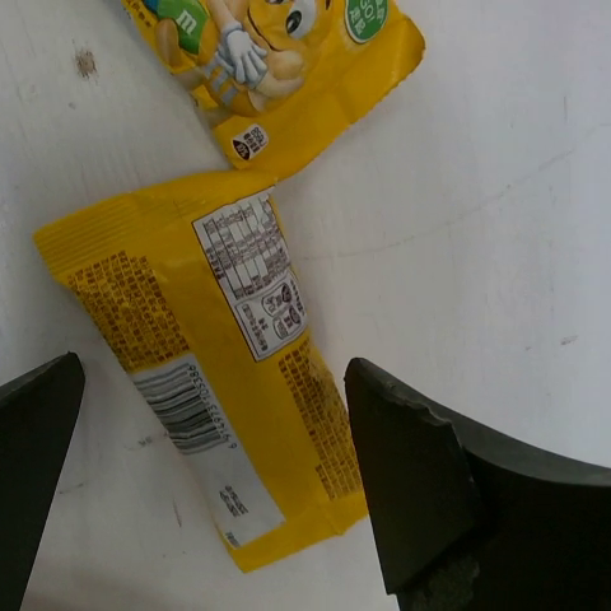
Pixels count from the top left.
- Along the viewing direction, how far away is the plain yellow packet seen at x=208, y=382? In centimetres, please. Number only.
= 13.7
